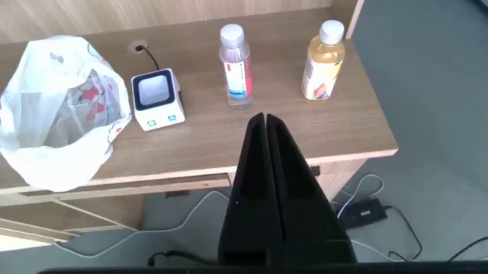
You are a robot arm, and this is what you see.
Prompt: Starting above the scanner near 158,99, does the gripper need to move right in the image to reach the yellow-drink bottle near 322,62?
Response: Yes.

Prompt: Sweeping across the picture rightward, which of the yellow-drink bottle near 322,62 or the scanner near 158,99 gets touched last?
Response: The yellow-drink bottle.

